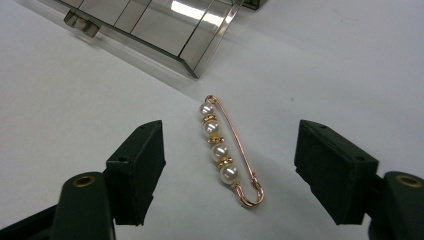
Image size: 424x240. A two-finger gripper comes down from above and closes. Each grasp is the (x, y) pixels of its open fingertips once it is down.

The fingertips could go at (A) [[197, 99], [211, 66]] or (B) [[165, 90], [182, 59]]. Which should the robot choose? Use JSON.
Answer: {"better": "B", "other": "slips"}

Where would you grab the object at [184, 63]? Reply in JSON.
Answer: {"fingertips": [[162, 106], [184, 45]]}

